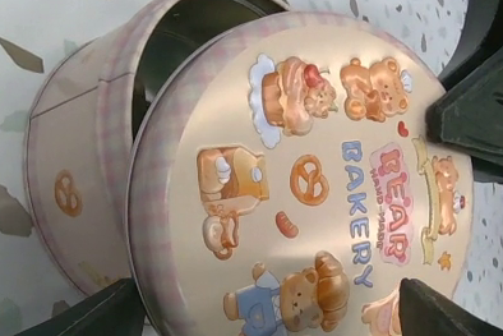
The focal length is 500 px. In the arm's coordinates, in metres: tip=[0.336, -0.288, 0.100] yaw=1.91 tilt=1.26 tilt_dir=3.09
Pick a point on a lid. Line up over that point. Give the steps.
Lid: pixel (302, 203)
Spot straight below the gripper: (270, 289)
Gap right in the image ≈ 0.005 m
Gap up in the image ≈ 0.026 m
Image right, in the arm's axes = (cos(yaw), sin(yaw)) = (cos(1.91), sin(1.91)) = (-0.333, 0.943)
Image up, in the arm's axes = (-sin(yaw), cos(yaw)) = (-0.943, -0.333)
Move = gap right × image right + gap up × image up = 0.005 × (-0.333, 0.943) + 0.026 × (-0.943, -0.333) = (-0.026, -0.004) m
Target = tip + move = (0.336, -0.288) + (-0.026, -0.004) = (0.310, -0.292) m
Distance to move = √((-0.026)² + (-0.004)²) = 0.026 m
Lined up already (within 0.02 m)? 0.026 ≥ 0.02, so no
